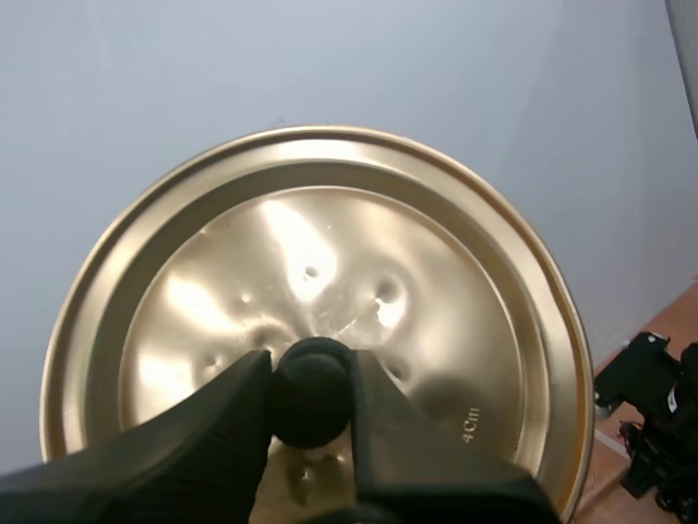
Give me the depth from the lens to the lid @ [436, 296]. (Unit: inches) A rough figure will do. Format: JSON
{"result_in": 6}

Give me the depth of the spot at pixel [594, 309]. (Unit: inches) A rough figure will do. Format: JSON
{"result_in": 26}

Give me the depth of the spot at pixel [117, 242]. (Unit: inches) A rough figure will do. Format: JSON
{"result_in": 6}

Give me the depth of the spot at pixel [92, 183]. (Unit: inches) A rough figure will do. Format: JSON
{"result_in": 15}

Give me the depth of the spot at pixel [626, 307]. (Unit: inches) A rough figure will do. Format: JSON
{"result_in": 27}

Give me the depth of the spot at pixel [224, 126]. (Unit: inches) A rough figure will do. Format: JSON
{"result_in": 16}

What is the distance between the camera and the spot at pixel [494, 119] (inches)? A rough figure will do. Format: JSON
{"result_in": 20}

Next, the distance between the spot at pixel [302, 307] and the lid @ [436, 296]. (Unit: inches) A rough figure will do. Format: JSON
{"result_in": 2}

